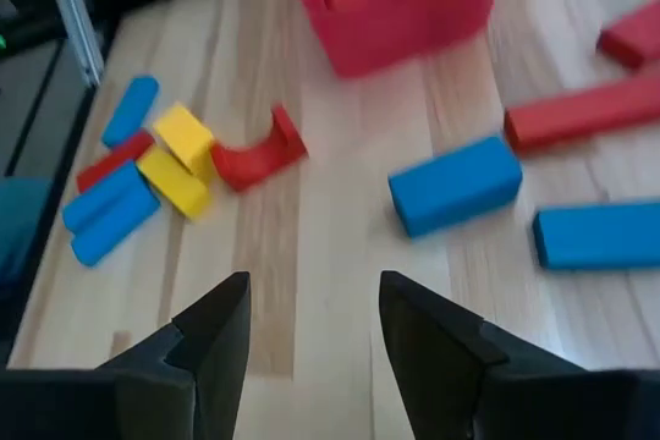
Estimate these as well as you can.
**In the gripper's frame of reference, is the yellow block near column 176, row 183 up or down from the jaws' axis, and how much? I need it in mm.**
down by 21 mm

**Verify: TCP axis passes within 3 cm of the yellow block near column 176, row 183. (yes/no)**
no

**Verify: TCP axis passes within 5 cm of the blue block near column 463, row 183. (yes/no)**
no

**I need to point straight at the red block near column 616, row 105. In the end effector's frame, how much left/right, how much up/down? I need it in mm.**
right by 167 mm / up by 42 mm

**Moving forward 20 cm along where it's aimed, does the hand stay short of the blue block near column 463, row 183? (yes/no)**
no

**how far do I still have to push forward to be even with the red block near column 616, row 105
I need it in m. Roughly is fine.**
0.12 m

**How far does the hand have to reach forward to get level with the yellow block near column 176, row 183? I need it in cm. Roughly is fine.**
19 cm

